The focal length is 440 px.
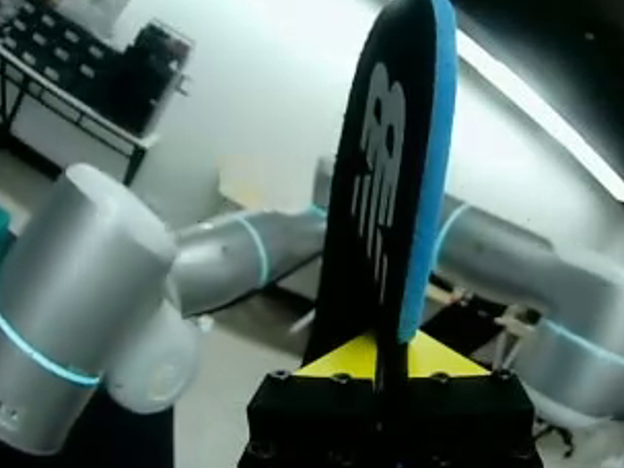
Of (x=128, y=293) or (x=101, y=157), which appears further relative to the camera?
(x=101, y=157)

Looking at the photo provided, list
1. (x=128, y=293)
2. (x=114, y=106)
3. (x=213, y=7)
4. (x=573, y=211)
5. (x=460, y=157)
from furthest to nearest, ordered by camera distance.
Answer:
(x=573, y=211) > (x=460, y=157) > (x=213, y=7) > (x=114, y=106) > (x=128, y=293)

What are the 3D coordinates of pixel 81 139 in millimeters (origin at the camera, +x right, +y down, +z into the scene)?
(-1730, -611, 2841)

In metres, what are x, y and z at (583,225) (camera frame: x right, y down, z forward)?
(2.894, -0.006, 4.032)

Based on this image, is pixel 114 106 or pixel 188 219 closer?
pixel 114 106

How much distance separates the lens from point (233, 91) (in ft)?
9.58

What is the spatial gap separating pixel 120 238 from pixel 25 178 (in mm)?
3171

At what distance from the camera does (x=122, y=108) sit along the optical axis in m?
2.48

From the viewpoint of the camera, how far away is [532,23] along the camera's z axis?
114.98 inches

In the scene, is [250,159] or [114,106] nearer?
[114,106]

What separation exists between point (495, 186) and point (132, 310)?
12.542 feet

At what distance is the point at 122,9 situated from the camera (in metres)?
2.37

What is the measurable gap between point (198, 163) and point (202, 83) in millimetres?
564

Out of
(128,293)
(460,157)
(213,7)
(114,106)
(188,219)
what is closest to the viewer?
(128,293)

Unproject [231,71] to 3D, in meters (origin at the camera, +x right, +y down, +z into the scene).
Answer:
(-0.595, -1.110, 2.874)

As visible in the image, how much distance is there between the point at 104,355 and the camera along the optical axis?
238mm

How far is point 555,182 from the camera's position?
3794mm

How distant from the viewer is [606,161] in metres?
3.32

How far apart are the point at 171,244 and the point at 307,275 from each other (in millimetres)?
3305

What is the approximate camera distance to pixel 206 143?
9.806ft

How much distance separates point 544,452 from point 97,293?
3.81 meters

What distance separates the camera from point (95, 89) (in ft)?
7.86

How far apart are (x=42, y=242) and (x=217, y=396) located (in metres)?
2.03
